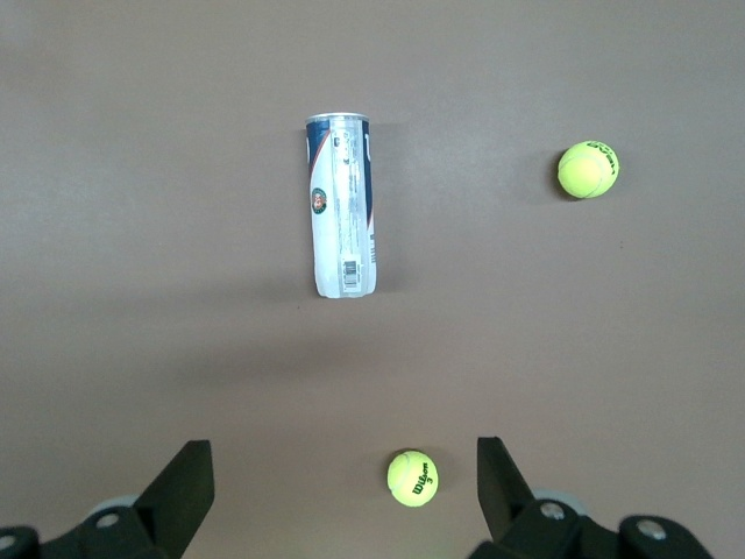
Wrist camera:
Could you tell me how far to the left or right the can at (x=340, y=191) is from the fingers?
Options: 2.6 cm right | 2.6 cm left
2.6 cm left

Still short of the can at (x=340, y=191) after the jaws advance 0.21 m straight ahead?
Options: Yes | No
Yes

